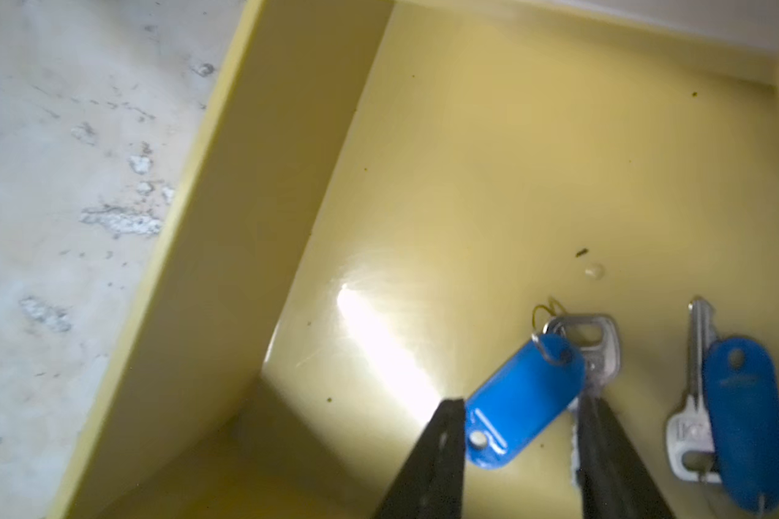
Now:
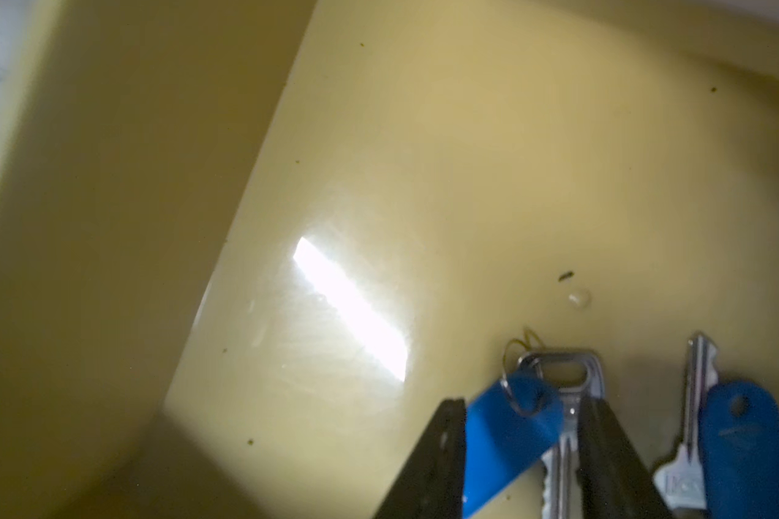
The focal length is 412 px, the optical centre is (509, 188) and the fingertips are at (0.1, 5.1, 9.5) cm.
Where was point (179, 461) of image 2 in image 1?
[273, 417]
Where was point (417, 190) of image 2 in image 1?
[459, 187]
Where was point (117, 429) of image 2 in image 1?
[227, 391]
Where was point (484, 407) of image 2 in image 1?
[517, 363]
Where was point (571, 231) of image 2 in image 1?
[587, 215]
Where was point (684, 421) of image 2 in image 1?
[690, 374]
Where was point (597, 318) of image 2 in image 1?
[610, 287]
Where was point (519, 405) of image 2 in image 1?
[550, 355]
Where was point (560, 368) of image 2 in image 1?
[580, 330]
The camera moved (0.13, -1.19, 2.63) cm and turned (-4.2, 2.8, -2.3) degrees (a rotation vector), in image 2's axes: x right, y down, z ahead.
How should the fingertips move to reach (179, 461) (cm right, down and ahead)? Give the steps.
In image 1: (273, 417)
Lens distortion: small
Without the rotation = (273, 417) rotated by (4.2, -2.8, 2.3) degrees = (246, 375)
Disparity in y = 375 - 461 = -86 px
Pixels from centre = 375 - 188 = 187 px
Depth = (focal length × move down - pixels from centre × move ahead) / disparity = (412 × (-1.19) - 187 × 2.63) / (-86) = (-490.28 - 491.81) / (-86) = -982.09 / (-86) = 11.4 cm
Right of the camera ≈ -9.2 cm
Down from the camera ≈ 7.1 cm
From the fingertips = (right, down, depth) - fingertips = (-9.2, 7.1, 11.4) - (0.1, 5.1, 9.5) = (-9.3, 2.0, 1.9) cm
Is that point where the fingertips would close? no
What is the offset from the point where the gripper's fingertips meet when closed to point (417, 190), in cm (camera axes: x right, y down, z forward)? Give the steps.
In image 1: (459, 187)
Lens distortion: small
Without the rotation = (459, 187) rotated by (4.2, -2.8, 2.3) degrees = (439, 154)
Disparity in y = 154 - 190 = -36 px
Pixels from centre = 154 - 188 = -34 px
Depth = (focal length × move down - pixels from centre × move ahead) / disparity = (412 × (-1.19) - (-34) × 2.63) / (-36) = (-490.28 - (-89.42)) / (-36) = -400.86 / (-36) = 11.1 cm
Right of the camera = (x - centre x) × depth / focal length = (417 - 509) × 11.1 / 412 = -2.5 cm
Down from the camera = (y - centre y) × depth / focal length = (190 - 188) × 11.1 / 412 = 0.1 cm
From the fingertips = (right, down, depth) - fingertips = (-2.5, 0.1, 11.1) - (0.1, 5.1, 9.5) = (-2.6, -5.0, 1.6) cm
Is that point where the fingertips would close? no
